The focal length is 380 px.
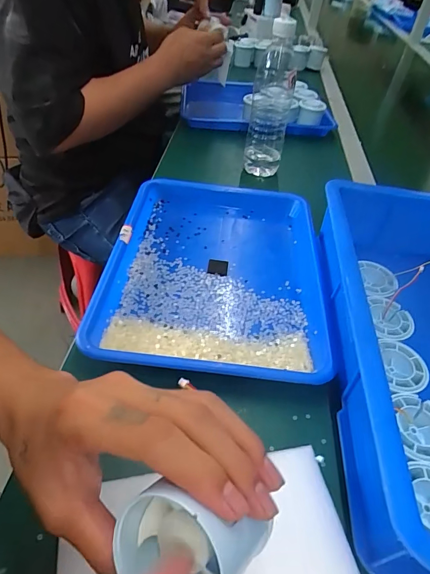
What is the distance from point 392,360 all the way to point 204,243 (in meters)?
0.276

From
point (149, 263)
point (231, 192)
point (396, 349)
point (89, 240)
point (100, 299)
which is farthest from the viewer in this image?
point (89, 240)

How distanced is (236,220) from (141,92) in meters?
0.301

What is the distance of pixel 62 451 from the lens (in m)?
0.172

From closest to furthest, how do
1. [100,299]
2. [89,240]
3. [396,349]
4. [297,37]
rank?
1. [396,349]
2. [100,299]
3. [89,240]
4. [297,37]

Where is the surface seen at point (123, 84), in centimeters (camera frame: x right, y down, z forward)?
(-15.5, -34.2, 64.4)

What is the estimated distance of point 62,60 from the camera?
56.9 cm

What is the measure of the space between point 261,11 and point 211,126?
1.299 feet

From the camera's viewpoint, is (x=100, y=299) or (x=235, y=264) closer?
(x=100, y=299)

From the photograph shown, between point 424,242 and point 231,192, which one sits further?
point 231,192

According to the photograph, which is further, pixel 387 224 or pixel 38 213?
pixel 38 213

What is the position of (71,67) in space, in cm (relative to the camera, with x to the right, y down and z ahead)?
(-21.6, -33.1, 57.5)

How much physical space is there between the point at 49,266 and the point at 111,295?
3.802 feet

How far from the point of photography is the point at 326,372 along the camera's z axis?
1.156 feet

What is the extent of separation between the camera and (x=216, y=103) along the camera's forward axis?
2.966 ft

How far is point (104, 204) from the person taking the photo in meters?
0.789

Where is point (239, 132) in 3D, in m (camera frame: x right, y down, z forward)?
(0.048, -0.308, 0.761)

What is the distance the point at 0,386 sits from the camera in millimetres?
236

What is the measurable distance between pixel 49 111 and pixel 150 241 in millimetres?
283

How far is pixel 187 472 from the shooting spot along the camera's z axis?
15.2cm

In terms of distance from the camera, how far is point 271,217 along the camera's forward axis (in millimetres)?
570

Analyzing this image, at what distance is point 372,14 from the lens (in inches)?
61.32

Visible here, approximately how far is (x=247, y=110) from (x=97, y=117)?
0.293m
